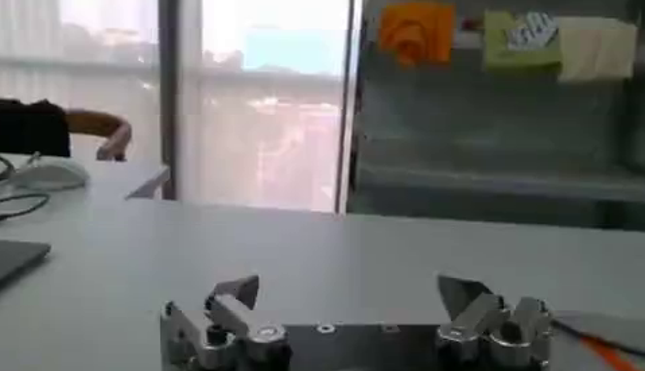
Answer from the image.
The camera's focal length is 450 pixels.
Does the spot at pixel x=239, y=95 appear deeper in the image than the spot at pixel x=609, y=78? Yes or no? Answer: Yes.
what depth is the spot at pixel x=193, y=235 at
I need it in feet. Answer: Around 1.8 ft.
Depth-wise, the spot at pixel x=256, y=224 or the spot at pixel x=521, y=123: which comes first? Answer: The spot at pixel x=256, y=224.
